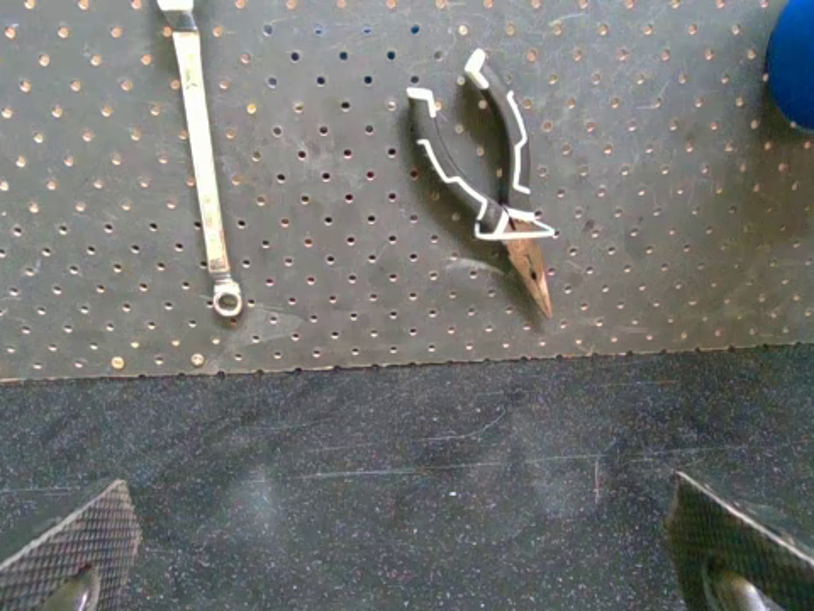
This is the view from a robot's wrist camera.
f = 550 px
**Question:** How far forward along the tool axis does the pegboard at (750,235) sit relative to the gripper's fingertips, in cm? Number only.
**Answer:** 28.6

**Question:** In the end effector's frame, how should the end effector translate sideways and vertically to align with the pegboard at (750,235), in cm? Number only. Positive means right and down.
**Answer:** [22.1, 4.4]

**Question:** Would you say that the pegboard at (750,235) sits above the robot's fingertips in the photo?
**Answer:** Yes

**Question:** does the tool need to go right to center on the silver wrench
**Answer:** No

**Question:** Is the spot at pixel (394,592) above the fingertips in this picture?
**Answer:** No

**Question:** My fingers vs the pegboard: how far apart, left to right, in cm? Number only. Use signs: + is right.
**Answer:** 22.1

